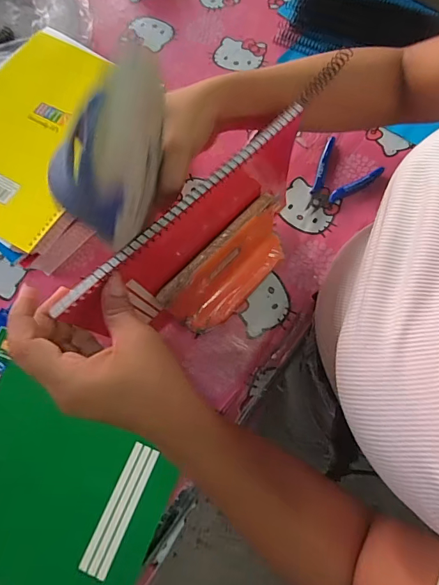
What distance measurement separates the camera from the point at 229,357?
0.469 m

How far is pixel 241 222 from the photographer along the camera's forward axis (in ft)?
1.274

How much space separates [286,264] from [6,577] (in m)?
0.400

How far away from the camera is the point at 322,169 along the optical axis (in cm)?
50.1

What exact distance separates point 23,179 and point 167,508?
379 mm

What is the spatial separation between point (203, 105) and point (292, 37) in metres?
0.408

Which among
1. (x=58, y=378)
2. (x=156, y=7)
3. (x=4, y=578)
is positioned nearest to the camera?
(x=58, y=378)

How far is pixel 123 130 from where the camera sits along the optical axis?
202 mm

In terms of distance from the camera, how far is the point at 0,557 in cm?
42.0

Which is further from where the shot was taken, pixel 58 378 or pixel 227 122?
pixel 227 122

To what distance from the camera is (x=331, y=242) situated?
48.5 centimetres

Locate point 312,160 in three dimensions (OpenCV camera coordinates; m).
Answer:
(0.133, -0.188, 0.516)

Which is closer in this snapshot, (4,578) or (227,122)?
(227,122)

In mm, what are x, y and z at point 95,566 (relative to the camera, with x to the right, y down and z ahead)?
(-110, 247, 421)

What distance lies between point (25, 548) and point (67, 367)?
0.868ft

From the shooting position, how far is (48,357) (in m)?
0.257

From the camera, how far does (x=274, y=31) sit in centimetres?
57.5

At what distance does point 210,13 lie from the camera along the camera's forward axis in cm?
60.2

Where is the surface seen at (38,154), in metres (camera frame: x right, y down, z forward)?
(-0.206, -0.161, 0.446)

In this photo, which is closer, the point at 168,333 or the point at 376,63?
the point at 376,63

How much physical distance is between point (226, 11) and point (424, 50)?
44.9 cm

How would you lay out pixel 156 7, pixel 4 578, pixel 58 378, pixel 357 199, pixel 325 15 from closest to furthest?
pixel 58 378 → pixel 4 578 → pixel 357 199 → pixel 325 15 → pixel 156 7

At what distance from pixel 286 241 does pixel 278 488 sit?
0.943 feet
